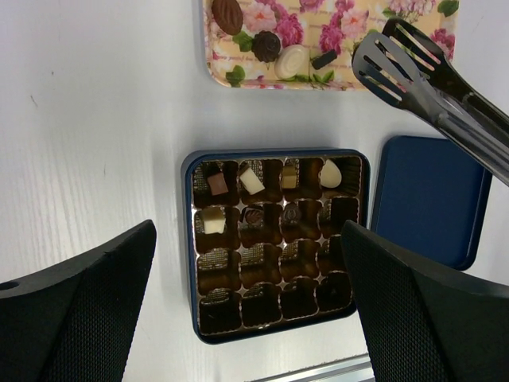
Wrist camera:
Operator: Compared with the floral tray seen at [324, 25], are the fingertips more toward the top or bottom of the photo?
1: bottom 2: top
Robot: 1
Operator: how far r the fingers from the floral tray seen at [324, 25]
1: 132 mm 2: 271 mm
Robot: 2
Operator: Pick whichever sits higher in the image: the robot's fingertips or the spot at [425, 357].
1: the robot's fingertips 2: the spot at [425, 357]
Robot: 1
